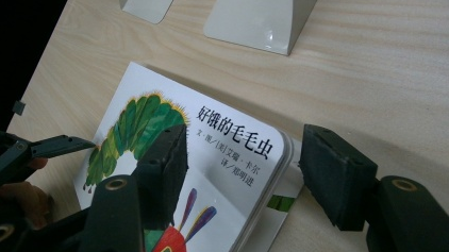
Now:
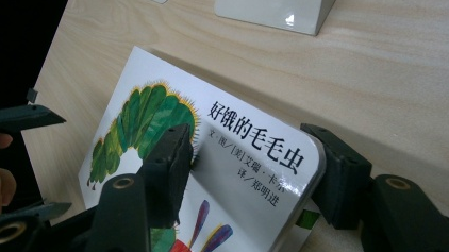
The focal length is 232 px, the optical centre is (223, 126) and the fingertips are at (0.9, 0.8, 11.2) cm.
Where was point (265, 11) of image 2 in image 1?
[247, 34]
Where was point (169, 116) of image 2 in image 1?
[163, 120]
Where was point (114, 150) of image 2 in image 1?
[111, 154]
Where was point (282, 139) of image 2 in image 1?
[256, 133]
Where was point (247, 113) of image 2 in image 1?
[229, 114]
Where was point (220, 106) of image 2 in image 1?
[207, 110]
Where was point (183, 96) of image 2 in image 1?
[175, 103]
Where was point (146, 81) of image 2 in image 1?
[142, 92]
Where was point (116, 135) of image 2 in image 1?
[113, 141]
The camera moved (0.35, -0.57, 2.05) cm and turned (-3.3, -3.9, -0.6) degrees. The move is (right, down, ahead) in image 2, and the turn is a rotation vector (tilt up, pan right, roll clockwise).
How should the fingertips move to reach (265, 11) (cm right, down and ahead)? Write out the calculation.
Match in image 1: (247, 34)
Lens distortion: small
Without the rotation = (247, 34) rotated by (3.3, 3.9, 0.6) degrees = (265, 18)
Shift in y = 18 - 11 = 7 px, too small to triangulate
Depth ≈ 14.0 cm
Right of the camera = (x - centre x) * depth / focal length = (265 - 223) * 14.0 / 232 = 2.5 cm
Down from the camera = (y - centre y) * depth / focal length = (11 - 126) * 14.0 / 232 = -6.9 cm
From the fingertips = (right, down, depth) - fingertips = (2.5, -6.9, 14.0) - (0.9, 0.8, 11.2) = (1.6, -7.7, 2.8) cm
Between the fingers? no
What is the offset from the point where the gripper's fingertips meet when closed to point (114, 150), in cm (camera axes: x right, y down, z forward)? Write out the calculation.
Match in image 1: (111, 154)
Lens distortion: small
Without the rotation = (111, 154) rotated by (3.3, 3.9, 0.6) degrees = (130, 139)
Shift in x = 130 - 114 = 16 px
Pixels from centre = 130 - 223 = -93 px
Depth = (focal length * move right - pixels from centre * move ahead) / shift = (232 * 0.35 - (-93) * 2.05) / 16 = (81.2 - (-190.65)) / 16 = 271.85 / 16 = 17.0 cm
Right of the camera = (x - centre x) * depth / focal length = (114 - 223) * 17.0 / 232 = -8.0 cm
Down from the camera = (y - centre y) * depth / focal length = (150 - 126) * 17.0 / 232 = 1.8 cm
From the fingertips = (right, down, depth) - fingertips = (-8.0, 1.8, 17.0) - (0.9, 0.8, 11.2) = (-8.9, 1.0, 5.8) cm
Between the fingers? no
